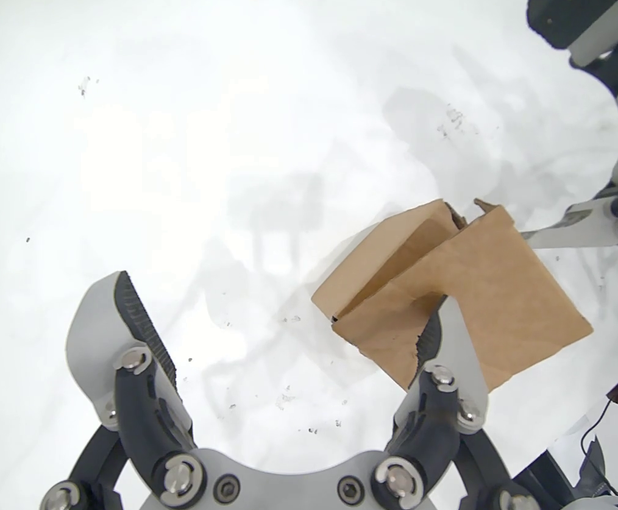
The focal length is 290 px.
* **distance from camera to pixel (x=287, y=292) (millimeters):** 213
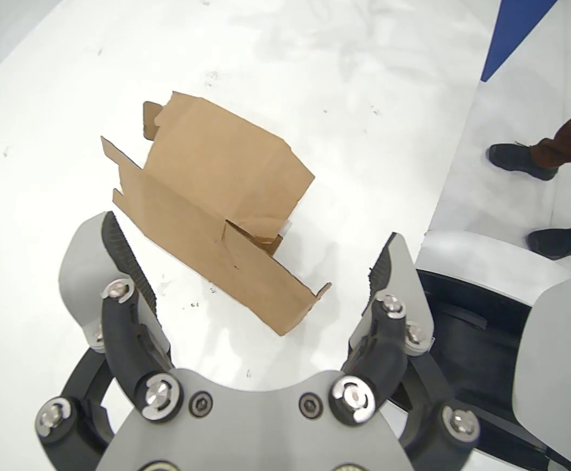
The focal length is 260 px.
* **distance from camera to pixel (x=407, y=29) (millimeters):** 322
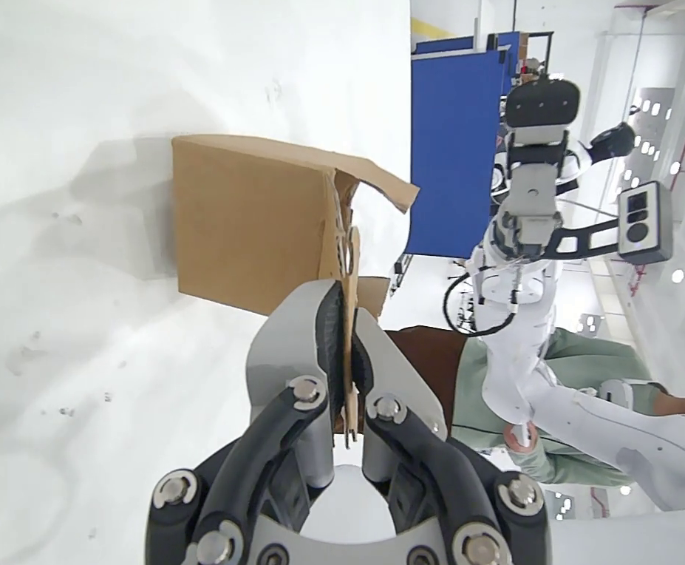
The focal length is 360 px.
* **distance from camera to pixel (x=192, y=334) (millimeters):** 231
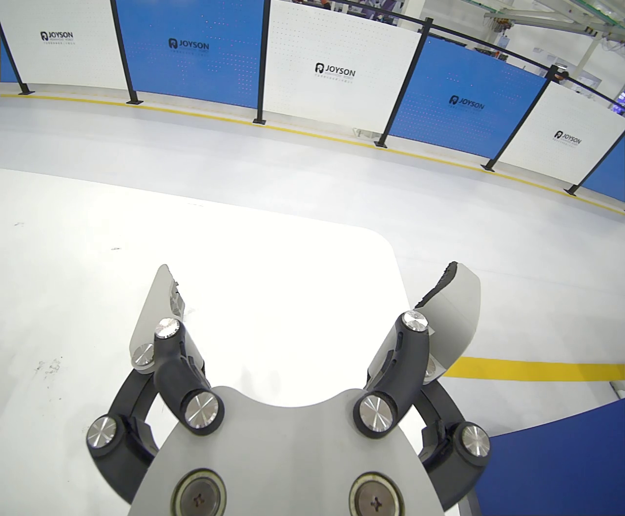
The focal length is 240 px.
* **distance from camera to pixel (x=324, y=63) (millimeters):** 2009
